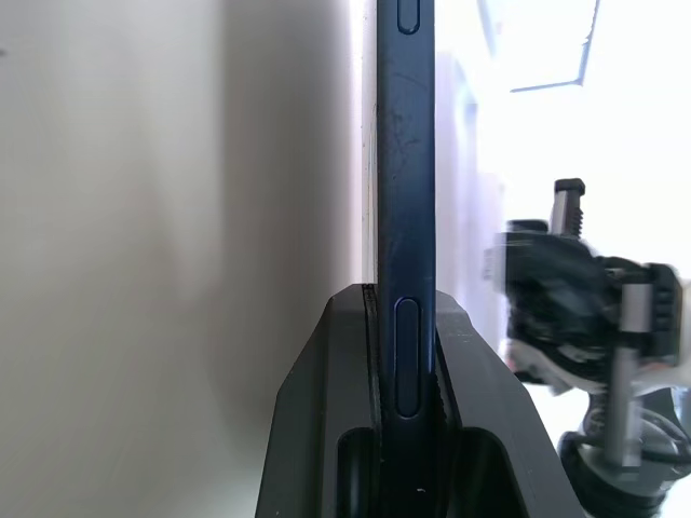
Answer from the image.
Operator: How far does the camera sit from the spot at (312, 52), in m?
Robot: 0.133
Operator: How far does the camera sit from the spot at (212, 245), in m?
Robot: 0.093
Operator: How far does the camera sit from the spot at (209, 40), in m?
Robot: 0.095
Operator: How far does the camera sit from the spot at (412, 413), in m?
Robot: 0.063
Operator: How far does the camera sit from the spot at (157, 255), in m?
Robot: 0.082
